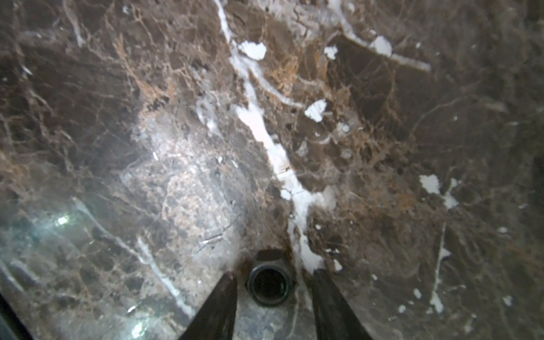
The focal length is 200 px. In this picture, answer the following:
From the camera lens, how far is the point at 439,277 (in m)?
0.096

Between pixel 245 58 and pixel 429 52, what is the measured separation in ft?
0.274

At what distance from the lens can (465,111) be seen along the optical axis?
89mm

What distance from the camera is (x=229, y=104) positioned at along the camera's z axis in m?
0.094

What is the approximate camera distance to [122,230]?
0.103m

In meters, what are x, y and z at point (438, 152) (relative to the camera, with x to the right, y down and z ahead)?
(0.078, -0.008, 0.091)

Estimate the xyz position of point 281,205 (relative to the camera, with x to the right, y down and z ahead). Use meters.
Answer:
(0.005, 0.016, 0.097)

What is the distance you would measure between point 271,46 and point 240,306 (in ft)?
0.397

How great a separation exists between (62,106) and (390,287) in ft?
0.598

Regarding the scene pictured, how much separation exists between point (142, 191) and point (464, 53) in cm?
16.3

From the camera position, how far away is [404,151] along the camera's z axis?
92mm

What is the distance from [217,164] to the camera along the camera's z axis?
0.318ft

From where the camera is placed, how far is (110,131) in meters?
0.098

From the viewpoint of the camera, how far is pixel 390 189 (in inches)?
3.69

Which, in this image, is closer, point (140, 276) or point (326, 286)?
point (326, 286)

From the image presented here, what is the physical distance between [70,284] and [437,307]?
0.190 meters

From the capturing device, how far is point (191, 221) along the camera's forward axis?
0.329ft

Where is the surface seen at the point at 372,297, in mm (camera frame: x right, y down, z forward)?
(50, 60, 99)

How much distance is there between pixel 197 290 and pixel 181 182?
0.054 meters
